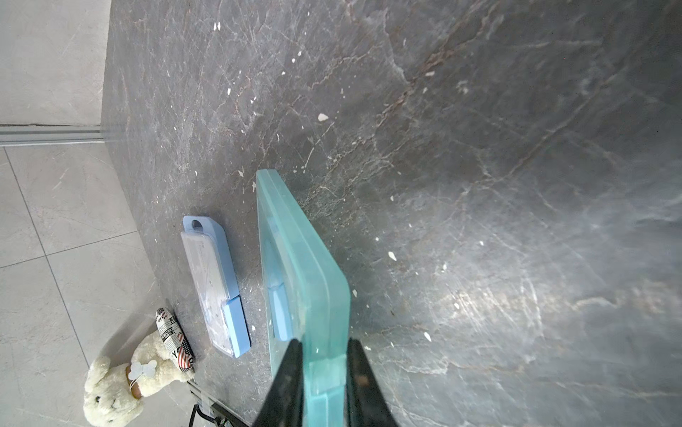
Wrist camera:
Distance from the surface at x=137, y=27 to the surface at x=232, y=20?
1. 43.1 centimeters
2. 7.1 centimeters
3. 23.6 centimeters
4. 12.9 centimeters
3. 23.6 centimeters
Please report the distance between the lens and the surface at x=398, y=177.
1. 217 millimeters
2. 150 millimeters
2. 150 millimeters
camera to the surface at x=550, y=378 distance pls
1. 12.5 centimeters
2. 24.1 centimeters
1. 12.5 centimeters
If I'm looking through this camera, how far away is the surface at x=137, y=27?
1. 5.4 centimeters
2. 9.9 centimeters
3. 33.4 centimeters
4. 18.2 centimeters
3. 33.4 centimeters
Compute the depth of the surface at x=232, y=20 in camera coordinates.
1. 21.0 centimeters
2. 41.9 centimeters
1. 21.0 centimeters
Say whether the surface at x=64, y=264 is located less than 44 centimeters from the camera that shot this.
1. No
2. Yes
1. No
